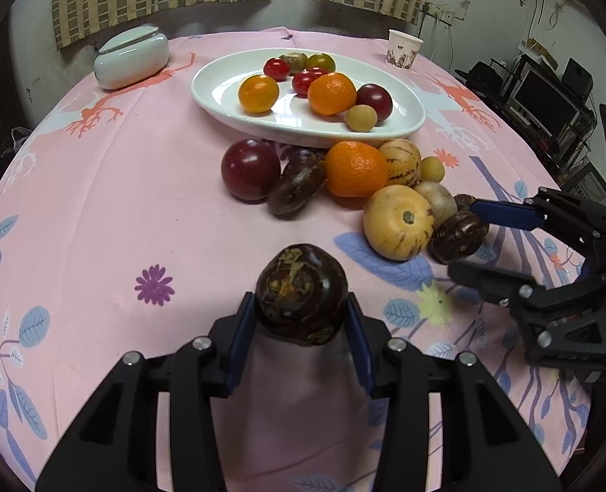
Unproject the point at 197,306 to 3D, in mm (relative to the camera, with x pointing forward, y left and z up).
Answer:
(121, 57, -33)

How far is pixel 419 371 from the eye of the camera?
6.4 cm

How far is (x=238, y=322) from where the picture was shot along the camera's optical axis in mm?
94

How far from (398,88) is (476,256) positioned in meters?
0.230

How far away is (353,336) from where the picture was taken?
0.096 m

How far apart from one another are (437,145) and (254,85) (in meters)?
0.211

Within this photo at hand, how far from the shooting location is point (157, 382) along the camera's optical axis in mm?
62

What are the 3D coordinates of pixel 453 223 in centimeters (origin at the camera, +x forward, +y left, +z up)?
(13.5, -9.6, 1.3)

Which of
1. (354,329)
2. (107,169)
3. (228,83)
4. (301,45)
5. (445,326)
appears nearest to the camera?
(354,329)

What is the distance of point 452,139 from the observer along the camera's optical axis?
0.255m

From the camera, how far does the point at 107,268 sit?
0.119 meters

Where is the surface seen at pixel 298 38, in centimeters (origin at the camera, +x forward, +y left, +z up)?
(38.0, 0.7, 43.8)

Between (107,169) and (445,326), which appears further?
(107,169)

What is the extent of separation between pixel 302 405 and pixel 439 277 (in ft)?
0.392

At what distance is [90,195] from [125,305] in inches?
4.25

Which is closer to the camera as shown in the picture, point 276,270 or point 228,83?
point 276,270

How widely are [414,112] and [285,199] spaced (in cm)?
19.7

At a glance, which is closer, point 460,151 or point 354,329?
point 354,329

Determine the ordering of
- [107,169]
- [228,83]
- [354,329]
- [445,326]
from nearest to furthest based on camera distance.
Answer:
[354,329] → [445,326] → [107,169] → [228,83]

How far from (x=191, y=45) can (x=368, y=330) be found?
0.566m

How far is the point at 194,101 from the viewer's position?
8.57 inches

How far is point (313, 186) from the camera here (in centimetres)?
13.6

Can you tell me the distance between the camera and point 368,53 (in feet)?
1.307
